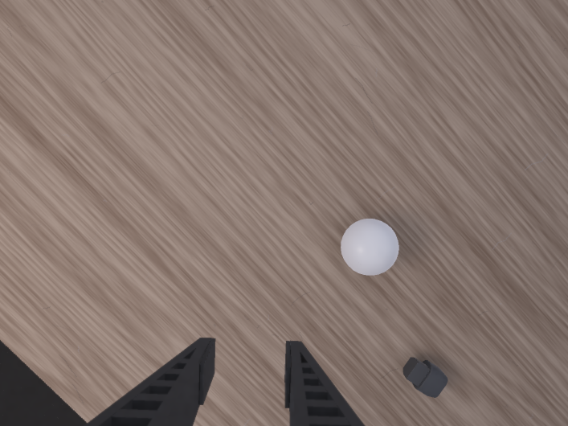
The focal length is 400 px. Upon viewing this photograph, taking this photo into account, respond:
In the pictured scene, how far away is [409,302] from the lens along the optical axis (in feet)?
1.070

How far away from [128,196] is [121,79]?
0.090 m

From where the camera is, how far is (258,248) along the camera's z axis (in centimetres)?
31.9

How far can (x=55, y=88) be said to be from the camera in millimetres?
304

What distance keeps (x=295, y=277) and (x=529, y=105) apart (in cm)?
23.0

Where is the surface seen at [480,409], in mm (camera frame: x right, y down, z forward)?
(167, 167, 337)

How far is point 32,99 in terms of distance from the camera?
304 mm

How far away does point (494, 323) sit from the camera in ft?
1.082

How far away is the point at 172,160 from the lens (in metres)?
0.311

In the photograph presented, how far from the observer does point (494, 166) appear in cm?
31.7

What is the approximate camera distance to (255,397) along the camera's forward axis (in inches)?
13.03

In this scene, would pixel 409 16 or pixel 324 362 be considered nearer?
pixel 409 16

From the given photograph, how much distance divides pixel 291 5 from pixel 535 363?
1.162 ft

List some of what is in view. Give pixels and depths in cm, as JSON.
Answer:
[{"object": "plug", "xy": [425, 377], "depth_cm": 31.5}, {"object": "ball", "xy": [369, 247], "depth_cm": 27.8}]

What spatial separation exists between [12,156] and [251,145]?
7.36 inches

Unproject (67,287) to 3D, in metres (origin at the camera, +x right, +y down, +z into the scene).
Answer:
(-0.175, 0.060, 0.319)

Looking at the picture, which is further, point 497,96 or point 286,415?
point 286,415
